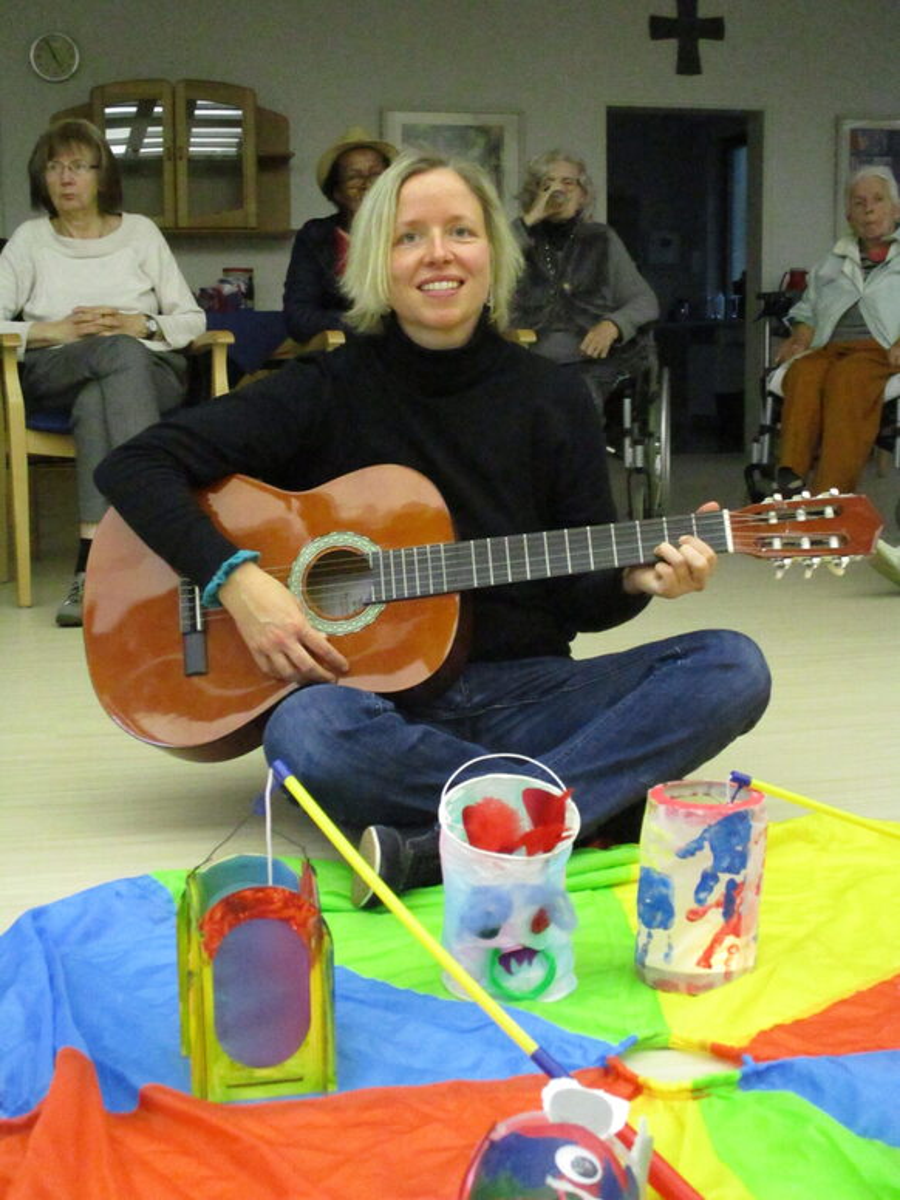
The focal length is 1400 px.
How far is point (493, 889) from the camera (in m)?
1.332
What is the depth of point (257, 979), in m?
1.159
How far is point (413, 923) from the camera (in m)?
1.207
